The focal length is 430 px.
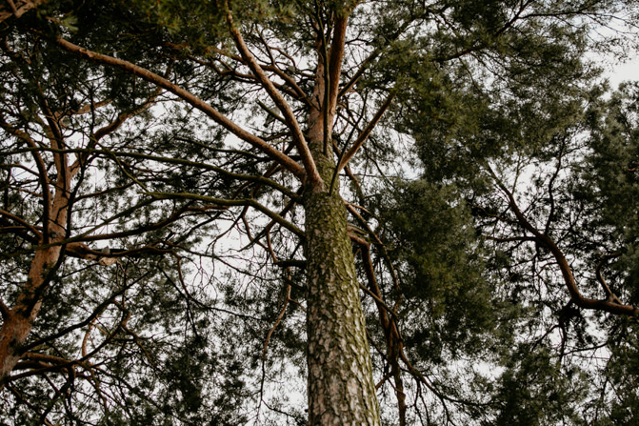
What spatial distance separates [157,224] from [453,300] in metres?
2.71

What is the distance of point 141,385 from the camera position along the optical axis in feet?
15.3

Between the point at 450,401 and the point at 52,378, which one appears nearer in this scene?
the point at 450,401

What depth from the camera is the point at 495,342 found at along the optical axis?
13.3 feet

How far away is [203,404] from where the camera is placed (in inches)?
179

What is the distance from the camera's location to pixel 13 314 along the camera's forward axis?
12.0 feet

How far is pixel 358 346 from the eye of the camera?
2.40 m

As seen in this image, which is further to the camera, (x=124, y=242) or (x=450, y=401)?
(x=124, y=242)

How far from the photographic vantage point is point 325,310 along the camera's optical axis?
2.54 metres

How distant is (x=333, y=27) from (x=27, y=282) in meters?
3.89

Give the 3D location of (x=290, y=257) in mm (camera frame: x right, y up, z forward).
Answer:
(-358, -568, 5373)

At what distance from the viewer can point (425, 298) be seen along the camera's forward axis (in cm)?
372

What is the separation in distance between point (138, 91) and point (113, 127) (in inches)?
33.1

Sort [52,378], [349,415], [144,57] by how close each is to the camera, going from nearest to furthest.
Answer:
[349,415]
[144,57]
[52,378]

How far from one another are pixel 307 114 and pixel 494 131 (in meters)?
2.39

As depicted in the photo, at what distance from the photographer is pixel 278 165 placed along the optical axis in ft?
16.9

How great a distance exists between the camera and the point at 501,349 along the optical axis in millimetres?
4039

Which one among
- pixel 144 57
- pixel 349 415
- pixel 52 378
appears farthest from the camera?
pixel 52 378

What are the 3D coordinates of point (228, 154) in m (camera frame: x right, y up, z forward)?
(-1.04, 0.66, 4.87)

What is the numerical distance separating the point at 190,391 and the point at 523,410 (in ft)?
10.7

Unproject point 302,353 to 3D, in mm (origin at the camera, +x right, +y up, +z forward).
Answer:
(-208, -1718, 5191)

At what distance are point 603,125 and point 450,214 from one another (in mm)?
2922

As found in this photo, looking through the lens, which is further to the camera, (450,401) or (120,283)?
(120,283)
